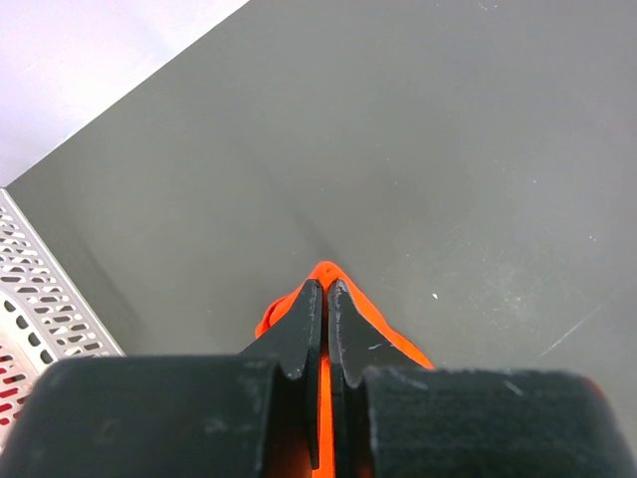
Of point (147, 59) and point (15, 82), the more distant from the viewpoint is point (147, 59).
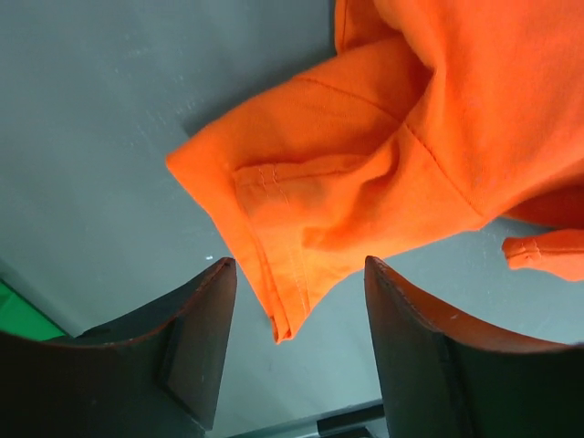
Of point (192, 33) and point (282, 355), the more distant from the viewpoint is point (282, 355).
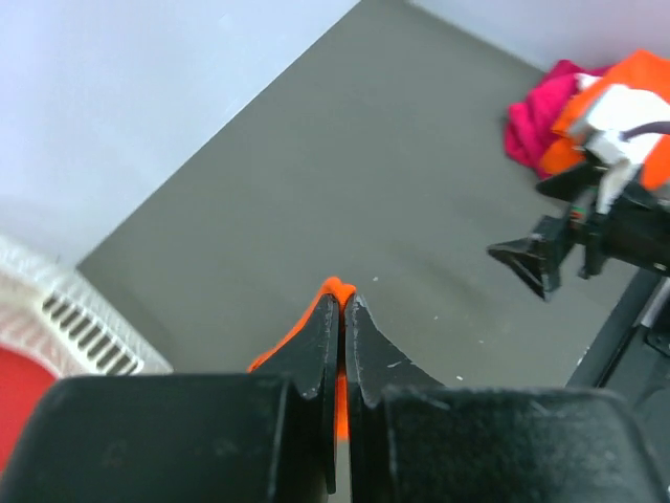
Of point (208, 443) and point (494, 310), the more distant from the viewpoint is point (494, 310).
